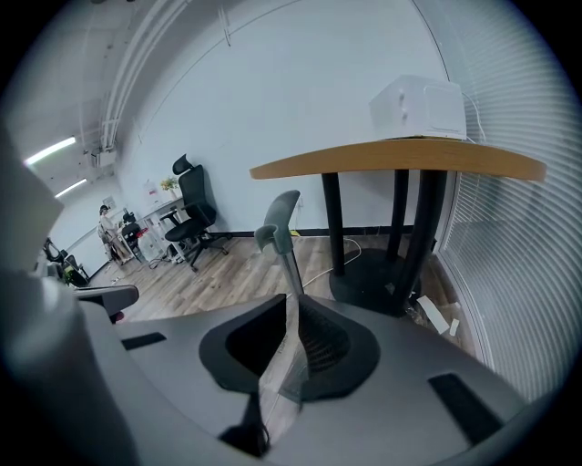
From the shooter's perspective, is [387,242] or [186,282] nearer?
[387,242]

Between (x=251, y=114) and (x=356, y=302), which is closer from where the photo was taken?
(x=356, y=302)

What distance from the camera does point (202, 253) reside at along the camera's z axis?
5.461 ft

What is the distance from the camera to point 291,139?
957 millimetres

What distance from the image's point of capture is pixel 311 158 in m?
0.133

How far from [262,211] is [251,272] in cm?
64.1

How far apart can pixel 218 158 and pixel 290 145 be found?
0.800 meters

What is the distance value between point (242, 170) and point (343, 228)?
111.2 cm

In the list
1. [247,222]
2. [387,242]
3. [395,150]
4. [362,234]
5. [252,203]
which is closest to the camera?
[395,150]

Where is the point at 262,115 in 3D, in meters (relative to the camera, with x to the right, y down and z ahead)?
(-0.231, -0.951, 0.903)

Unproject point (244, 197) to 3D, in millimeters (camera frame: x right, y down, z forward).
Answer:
(-496, -379, 1405)

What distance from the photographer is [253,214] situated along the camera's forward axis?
1493mm

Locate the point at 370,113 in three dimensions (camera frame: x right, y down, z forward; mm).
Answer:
(537, -811, 678)

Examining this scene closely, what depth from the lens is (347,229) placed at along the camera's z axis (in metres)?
1.202

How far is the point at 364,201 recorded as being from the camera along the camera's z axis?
1.035 m

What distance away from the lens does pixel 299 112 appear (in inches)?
32.53

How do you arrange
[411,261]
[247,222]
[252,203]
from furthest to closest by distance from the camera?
[247,222] > [252,203] > [411,261]

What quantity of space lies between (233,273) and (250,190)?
821 mm

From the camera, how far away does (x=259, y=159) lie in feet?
3.699

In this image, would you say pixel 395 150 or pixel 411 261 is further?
pixel 411 261

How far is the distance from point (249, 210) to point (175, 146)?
4.547 feet

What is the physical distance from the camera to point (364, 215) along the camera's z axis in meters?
1.094

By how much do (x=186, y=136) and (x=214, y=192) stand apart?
0.791 metres
